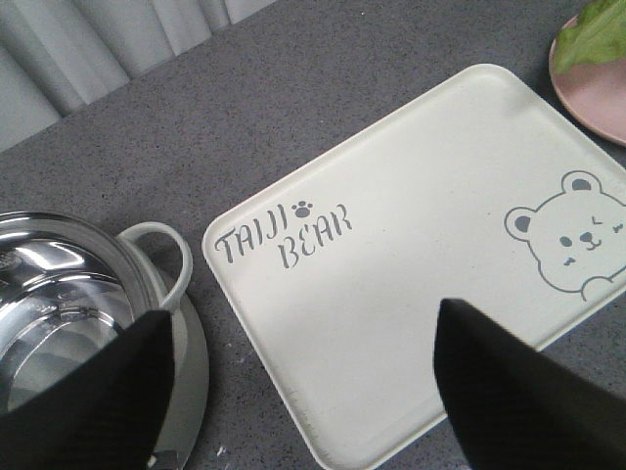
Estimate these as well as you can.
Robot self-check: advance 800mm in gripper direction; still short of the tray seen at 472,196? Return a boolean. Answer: False
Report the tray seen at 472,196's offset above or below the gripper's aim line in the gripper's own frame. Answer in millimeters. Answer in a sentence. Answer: Move the gripper 87mm down.
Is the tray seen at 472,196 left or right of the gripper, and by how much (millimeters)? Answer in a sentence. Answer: My estimate is 172mm right.
